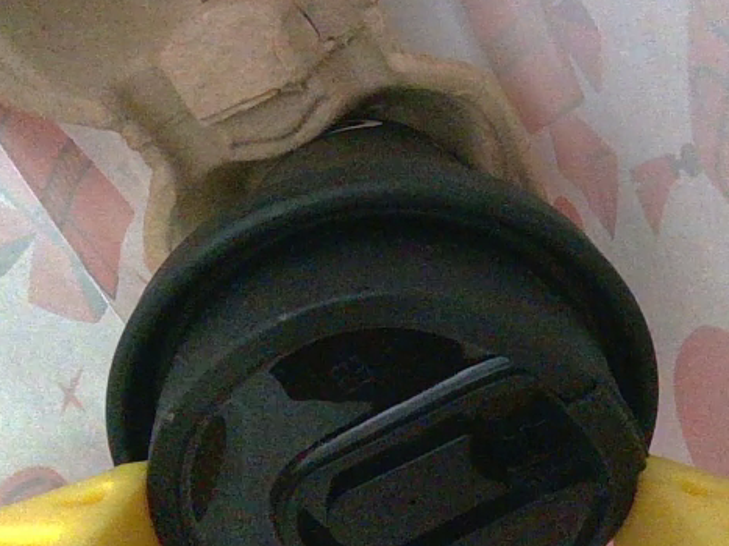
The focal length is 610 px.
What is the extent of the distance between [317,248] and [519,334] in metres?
0.028

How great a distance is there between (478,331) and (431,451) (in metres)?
0.019

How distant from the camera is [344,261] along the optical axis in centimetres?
7.6

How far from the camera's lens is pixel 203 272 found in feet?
0.277

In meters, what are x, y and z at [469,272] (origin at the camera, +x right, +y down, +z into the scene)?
(0.013, 0.000, 0.077)

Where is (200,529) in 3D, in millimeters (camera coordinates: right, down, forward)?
(-23, 36, 85)

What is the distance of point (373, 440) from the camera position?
80mm

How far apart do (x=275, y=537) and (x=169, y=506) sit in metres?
0.015

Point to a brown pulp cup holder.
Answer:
[228, 30]

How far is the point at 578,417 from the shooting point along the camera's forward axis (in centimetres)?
7.9

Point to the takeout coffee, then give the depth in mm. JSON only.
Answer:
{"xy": [383, 418], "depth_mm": 79}

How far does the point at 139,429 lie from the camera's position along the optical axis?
0.096 m

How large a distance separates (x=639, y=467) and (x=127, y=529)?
2.70 inches

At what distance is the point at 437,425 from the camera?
79 millimetres

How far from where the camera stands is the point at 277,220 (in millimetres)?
81

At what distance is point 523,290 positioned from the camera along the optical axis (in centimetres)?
7.9
